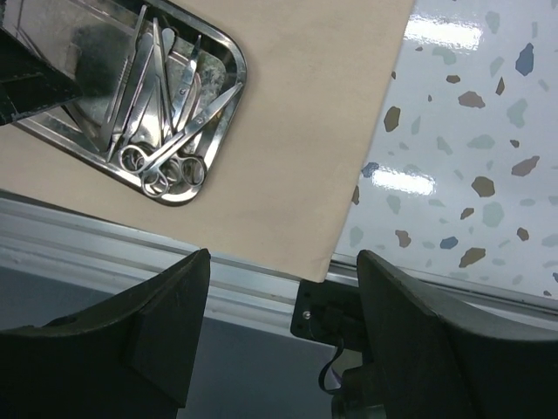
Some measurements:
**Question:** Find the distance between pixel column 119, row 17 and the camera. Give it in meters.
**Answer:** The camera is 0.283 m from pixel column 119, row 17.

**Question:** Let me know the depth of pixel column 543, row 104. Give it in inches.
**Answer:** 10.3 in.

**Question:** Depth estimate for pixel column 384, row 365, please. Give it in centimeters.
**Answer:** Roughly 10.7 cm from the viewpoint.

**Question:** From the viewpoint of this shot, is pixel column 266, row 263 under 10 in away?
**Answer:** no

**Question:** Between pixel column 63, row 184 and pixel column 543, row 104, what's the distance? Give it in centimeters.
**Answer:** 44.1 cm

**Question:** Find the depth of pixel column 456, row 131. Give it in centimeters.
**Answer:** 27.8 cm.

